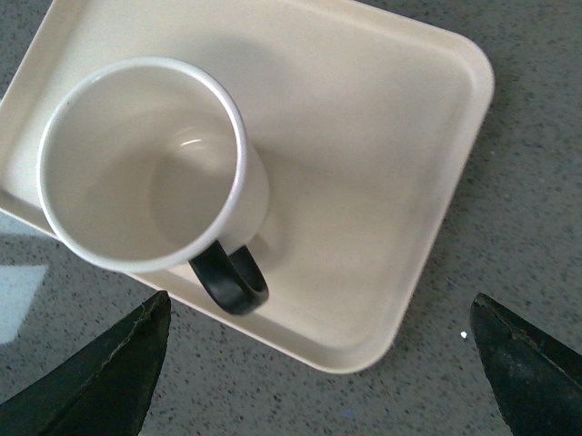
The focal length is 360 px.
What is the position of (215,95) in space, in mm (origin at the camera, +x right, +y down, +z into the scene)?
(-32, -54, 153)

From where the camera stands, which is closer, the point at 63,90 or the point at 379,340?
the point at 379,340

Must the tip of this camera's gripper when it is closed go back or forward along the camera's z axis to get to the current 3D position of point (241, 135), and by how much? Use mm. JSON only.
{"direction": "forward", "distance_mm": 47}

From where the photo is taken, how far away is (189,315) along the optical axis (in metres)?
0.230

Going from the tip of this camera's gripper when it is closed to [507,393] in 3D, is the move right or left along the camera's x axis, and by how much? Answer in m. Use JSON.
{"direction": "right", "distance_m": 0.043}

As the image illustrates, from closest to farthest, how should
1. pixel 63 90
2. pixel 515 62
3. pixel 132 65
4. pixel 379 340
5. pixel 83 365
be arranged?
1. pixel 83 365
2. pixel 132 65
3. pixel 379 340
4. pixel 515 62
5. pixel 63 90

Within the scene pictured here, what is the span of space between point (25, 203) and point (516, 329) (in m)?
0.294

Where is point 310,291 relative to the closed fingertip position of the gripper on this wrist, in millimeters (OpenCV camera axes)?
(4, 20, 123)

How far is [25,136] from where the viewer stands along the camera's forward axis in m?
0.259

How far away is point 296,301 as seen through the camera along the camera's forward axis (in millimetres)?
223

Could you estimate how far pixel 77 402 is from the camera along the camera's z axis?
2.43 inches

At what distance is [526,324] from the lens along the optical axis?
85mm

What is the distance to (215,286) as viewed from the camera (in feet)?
0.506

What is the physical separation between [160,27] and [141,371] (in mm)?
257

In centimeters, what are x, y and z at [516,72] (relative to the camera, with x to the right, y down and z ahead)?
(14.4, -9.7, 23.0)

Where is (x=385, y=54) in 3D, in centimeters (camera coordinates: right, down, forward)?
(6.2, -11.2, 24.0)

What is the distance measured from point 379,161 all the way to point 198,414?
0.636ft

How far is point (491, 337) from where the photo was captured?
0.090 metres

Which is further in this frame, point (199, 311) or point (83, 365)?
point (199, 311)

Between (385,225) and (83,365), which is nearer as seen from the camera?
(83,365)

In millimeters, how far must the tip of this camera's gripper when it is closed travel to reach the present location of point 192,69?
115

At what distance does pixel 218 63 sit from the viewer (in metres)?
0.251

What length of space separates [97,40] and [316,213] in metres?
0.207

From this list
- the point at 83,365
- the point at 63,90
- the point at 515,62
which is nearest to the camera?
the point at 83,365

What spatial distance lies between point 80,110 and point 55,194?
0.040 meters

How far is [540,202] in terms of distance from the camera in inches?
8.56

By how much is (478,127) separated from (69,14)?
0.296 m
